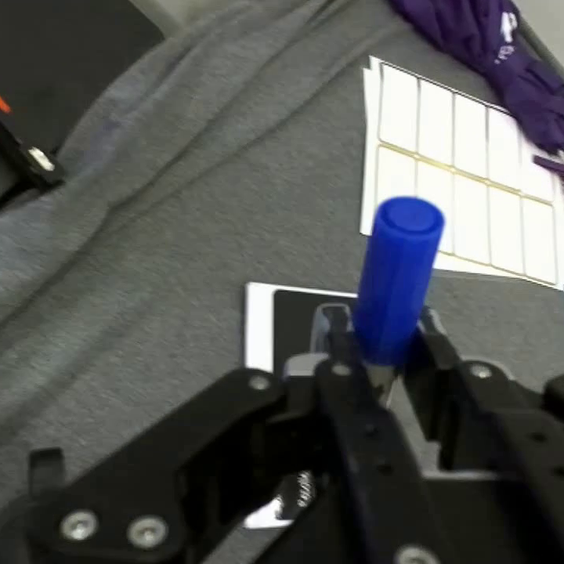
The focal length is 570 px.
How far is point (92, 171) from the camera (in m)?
0.43
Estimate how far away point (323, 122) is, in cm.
57.7
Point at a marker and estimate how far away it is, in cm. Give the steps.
Pixel: (399, 275)
Edges: (362, 272), (427, 289)
Apparent size = sqrt((427 - 362)^2 + (289 - 272)^2) = 67 px
Real size: about 1.7 cm
Depth = focal length * real size / apparent size = 570 * 1.7 / 67 = 14.5 cm
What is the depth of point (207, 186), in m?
0.51
